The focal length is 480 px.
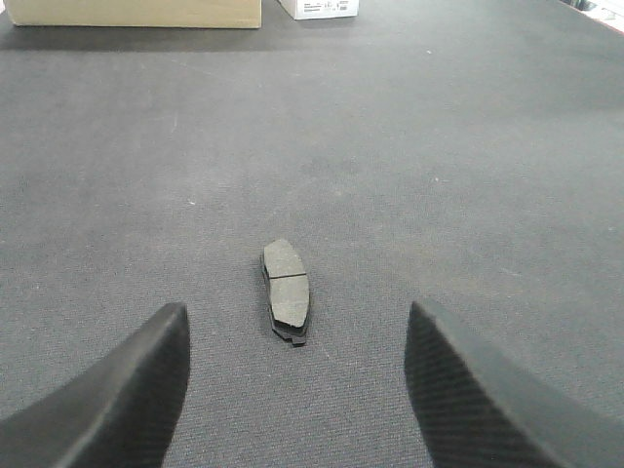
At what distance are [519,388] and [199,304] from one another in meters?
0.342

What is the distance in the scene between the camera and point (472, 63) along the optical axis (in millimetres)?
848

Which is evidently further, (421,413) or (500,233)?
(500,233)

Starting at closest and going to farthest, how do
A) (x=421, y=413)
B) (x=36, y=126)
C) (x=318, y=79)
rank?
(x=421, y=413) → (x=36, y=126) → (x=318, y=79)

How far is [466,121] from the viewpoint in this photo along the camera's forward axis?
0.675m

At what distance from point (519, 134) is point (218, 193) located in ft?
1.354

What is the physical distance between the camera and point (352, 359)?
14.39 inches

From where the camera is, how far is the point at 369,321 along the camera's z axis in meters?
0.394

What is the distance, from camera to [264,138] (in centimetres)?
61.6

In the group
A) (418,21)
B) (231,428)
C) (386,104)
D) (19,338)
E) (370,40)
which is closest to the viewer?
(231,428)

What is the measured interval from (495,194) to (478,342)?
1.568 ft

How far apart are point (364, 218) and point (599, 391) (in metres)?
0.243

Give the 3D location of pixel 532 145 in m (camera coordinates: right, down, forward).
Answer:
(0.299, -0.088, 0.630)

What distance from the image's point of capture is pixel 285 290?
39.8 cm

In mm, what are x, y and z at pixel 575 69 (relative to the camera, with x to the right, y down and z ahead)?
(476, -251, 847)

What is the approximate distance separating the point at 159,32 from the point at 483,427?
0.947 meters

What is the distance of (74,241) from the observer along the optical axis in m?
0.453

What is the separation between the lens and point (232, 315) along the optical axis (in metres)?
0.392

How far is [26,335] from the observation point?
14.56 inches

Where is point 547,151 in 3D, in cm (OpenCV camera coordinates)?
(31.2, -7.9, 62.0)

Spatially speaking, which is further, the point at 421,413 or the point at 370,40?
the point at 370,40

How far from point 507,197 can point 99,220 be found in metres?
0.431

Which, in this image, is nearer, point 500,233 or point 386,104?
point 500,233
